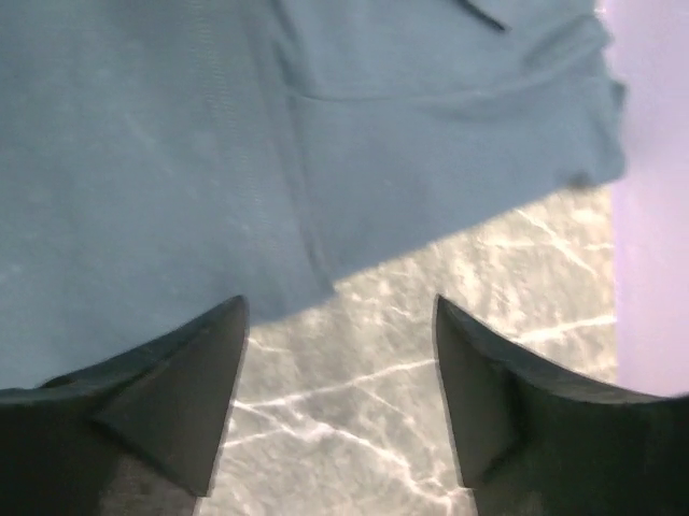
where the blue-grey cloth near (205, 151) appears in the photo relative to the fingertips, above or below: above
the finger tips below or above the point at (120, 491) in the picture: above
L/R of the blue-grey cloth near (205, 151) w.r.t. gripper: left
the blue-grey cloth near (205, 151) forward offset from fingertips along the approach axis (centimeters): 8.4
